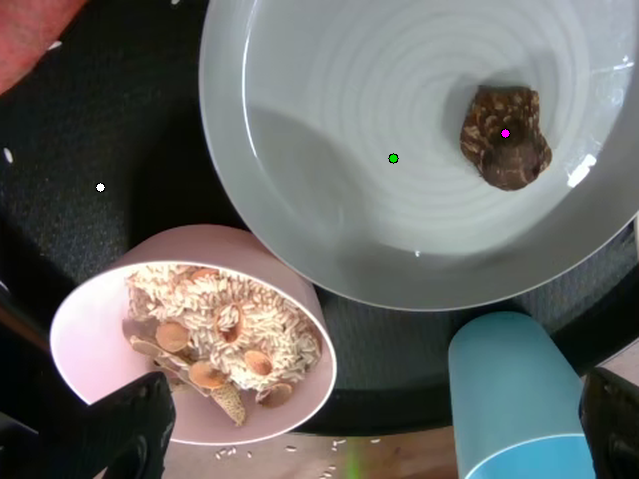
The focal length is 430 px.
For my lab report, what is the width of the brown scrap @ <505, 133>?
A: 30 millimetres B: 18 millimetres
A
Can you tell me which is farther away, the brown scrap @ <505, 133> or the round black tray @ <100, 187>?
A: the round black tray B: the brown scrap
A
